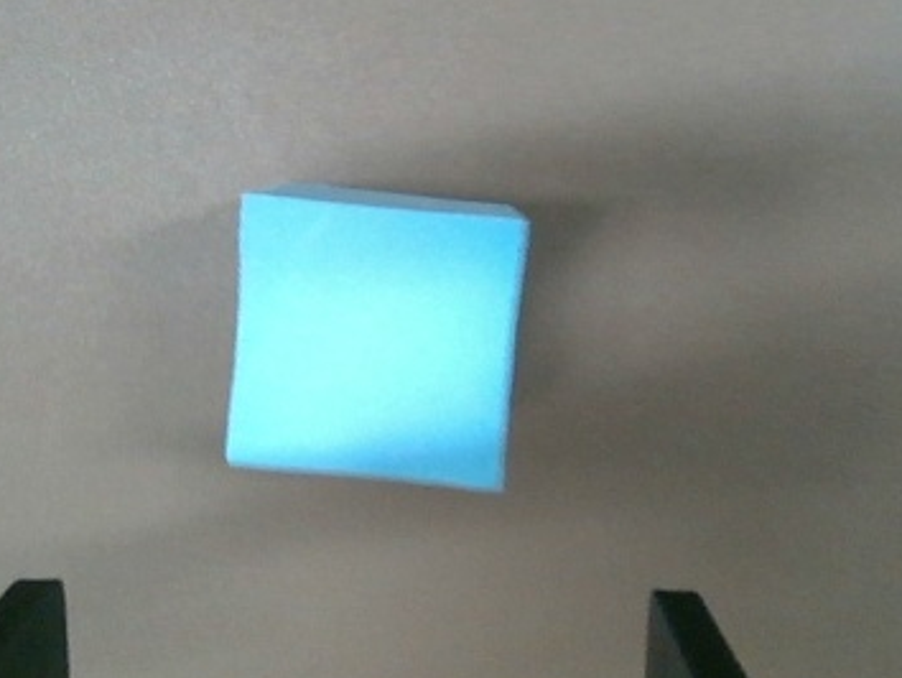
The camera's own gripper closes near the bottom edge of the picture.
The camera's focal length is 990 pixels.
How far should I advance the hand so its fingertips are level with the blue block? 0.048m
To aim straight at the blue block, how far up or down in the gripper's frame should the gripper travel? up 0.053m
